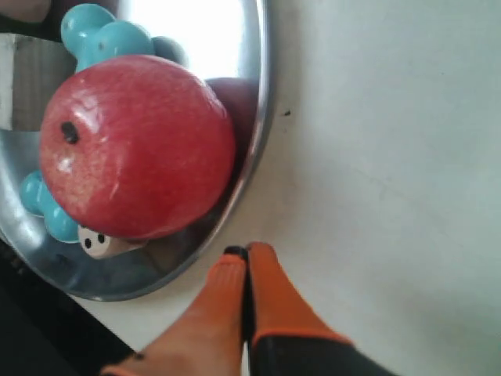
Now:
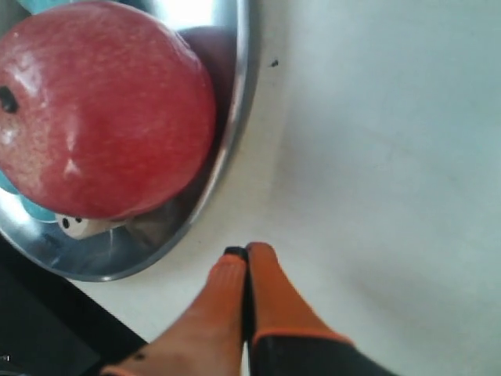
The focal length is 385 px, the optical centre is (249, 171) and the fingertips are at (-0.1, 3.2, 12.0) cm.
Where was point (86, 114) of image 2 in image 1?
[137, 149]
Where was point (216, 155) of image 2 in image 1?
[233, 188]
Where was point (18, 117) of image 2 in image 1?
[77, 147]
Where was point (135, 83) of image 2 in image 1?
[177, 125]
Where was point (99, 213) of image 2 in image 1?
[131, 232]
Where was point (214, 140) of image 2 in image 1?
[232, 176]
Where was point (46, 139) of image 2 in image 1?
[102, 167]
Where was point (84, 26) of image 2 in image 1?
[139, 77]
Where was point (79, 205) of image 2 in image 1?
[116, 224]
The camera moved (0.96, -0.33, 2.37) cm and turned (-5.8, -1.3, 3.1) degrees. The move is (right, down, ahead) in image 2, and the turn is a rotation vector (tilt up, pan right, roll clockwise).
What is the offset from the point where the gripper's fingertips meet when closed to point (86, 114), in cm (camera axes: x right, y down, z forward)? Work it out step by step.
Same point in image 1: (137, 149)
Lens distortion: small
Corrected for the turn = (137, 149) rotated by (5.8, 1.3, -3.1) degrees = (143, 116)
Shift in x = 143 - 86 = 57 px
Pixels from centre = 143 - 249 = -106 px
Depth = (focal length × move right - pixels from centre × move ahead) / shift = (385 × 0.96 - (-106) × 2.37) / 57 = (369.6 - (-251.22)) / 57 = 620.82 / 57 = 10.9 cm
Right of the camera = (x - centre x) × depth / focal length = (86 - 249) × 10.9 / 385 = -4.6 cm
Down from the camera = (y - centre y) × depth / focal length = (114 - 171) × 10.9 / 385 = -1.6 cm
From the fingertips = (right, down, depth) - fingertips = (-4.6, -1.6, 10.9) - (-0.1, 3.2, 12.0) = (-4.5, -4.8, -1.1) cm
Would closing now pinch that exact spot? no
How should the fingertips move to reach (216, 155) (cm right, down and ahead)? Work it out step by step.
Same point in image 1: (233, 188)
Lens distortion: small
Corrected for the turn = (233, 188) rotated by (5.8, 1.3, -3.1) degrees = (242, 150)
Shift in x = 242 - 216 = 26 px
Pixels from centre = 242 - 249 = -7 px
Depth = (focal length × move right - pixels from centre × move ahead) / shift = (385 × 0.96 - (-7) × 2.37) / 26 = (369.6 - (-16.59)) / 26 = 386.19 / 26 = 14.9 cm
Right of the camera = (x - centre x) × depth / focal length = (216 - 249) × 14.9 / 385 = -1.3 cm
Down from the camera = (y - centre y) × depth / focal length = (155 - 171) × 14.9 / 385 = -0.6 cm
From the fingertips = (right, down, depth) - fingertips = (-1.3, -0.6, 14.9) - (-0.1, 3.2, 12.0) = (-1.2, -3.8, 2.9) cm
Would closing now pinch that exact spot? no
